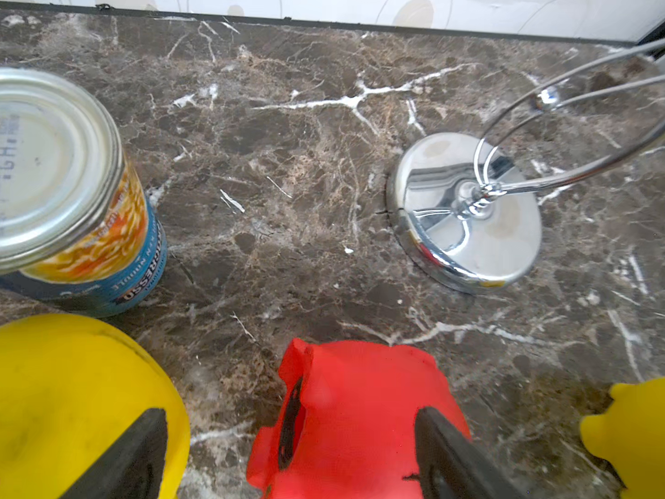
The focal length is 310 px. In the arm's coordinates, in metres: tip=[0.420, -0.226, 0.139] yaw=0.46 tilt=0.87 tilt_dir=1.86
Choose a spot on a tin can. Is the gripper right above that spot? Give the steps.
Tin can: at (3, 188)
Going straight down, the gripper lands at: (253, 403)
Gap right in the picture: about -0.108 m
Gap up in the picture: about 0.076 m
Picture right, in the arm's axes = (cos(yaw), sin(yaw)) = (cos(0.46), sin(0.46)) = (0.896, 0.444)
Picture up, in the arm's axes = (-sin(yaw), cos(yaw)) = (-0.444, 0.896)
Move = gap right * picture right + gap up * picture up = -0.108 * (0.896, 0.444) + 0.076 * (-0.444, 0.896) = (-0.131, 0.020) m
Goal = tip + move = (0.420, -0.226) + (-0.131, 0.020) = (0.289, -0.206) m
Length of the move = sqrt((-0.131)^2 + 0.020^2) = 0.133 m
Lined up (within 0.02 m)? 0.133 >= 0.02, so no
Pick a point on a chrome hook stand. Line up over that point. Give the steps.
Chrome hook stand: at (463, 203)
Going straight down, the gripper lands at: (253, 403)
Gap right in the picture: about 0.175 m
Gap up in the picture: about 0.148 m
Picture right, in the arm's axes = (cos(yaw), sin(yaw)) = (cos(0.46), sin(0.46)) = (0.896, 0.444)
Picture up, in the arm's axes = (-sin(yaw), cos(yaw)) = (-0.444, 0.896)
Move = gap right * picture right + gap up * picture up = 0.175 * (0.896, 0.444) + 0.148 * (-0.444, 0.896) = (0.091, 0.210) m
Goal = tip + move = (0.420, -0.226) + (0.091, 0.210) = (0.511, -0.016) m
Length of the move = sqrt(0.091^2 + 0.210^2) = 0.229 m
Lined up before moving (within 0.02 m)? 0.229 >= 0.02, so no
